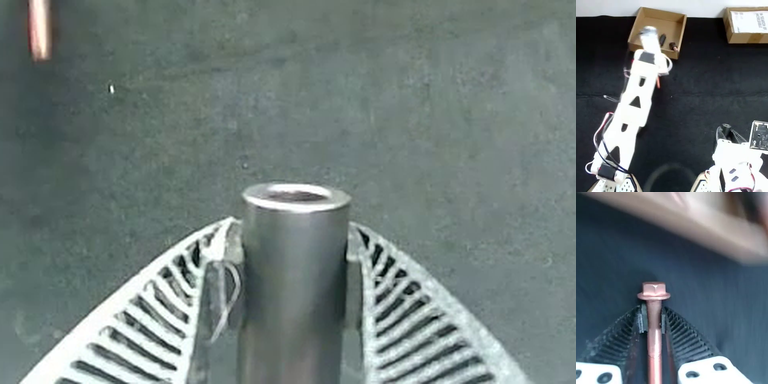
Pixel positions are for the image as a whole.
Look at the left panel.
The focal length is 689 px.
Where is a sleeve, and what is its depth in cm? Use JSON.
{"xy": [291, 311], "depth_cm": 12.4}
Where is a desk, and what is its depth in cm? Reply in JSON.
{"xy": [555, 50], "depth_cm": 29.8}
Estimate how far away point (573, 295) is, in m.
0.249
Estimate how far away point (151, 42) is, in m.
0.326
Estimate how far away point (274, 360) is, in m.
0.125
